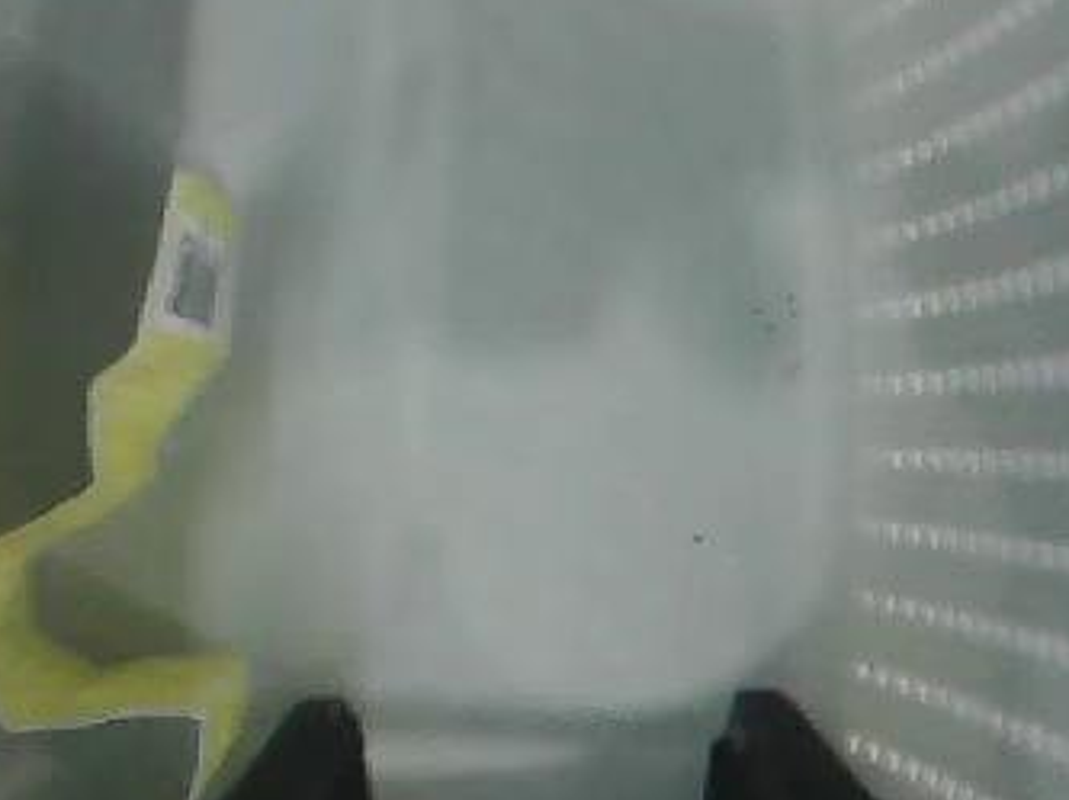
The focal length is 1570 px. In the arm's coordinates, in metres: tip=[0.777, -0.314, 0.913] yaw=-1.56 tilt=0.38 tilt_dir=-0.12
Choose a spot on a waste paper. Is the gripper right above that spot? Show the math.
Waste paper: pixel (14, 631)
Going straight down, the gripper lands at: (480, 551)
Offset right in the picture ≈ -0.064 m
Offset up in the picture ≈ -0.008 m
Picture right, in the arm's axes = (cos(yaw), sin(yaw)) = (cos(-1.56), sin(-1.56)) = (0.011, -1.000)
Picture up, in the arm's axes = (-sin(yaw), cos(yaw)) = (1.000, 0.011)
Move = offset right · picture right + offset up · picture up = -0.064 · (0.011, -1.000) + (-0.008) · (1.000, 0.011) = (-0.009, 0.064) m
Target = tip + move = (0.777, -0.314) + (-0.009, 0.064) = (0.768, -0.250) m
Distance to move = √((-0.009)² + 0.064²) = 0.065 m
Lined up (within 0.02 m)? 0.065 ≥ 0.02, so no
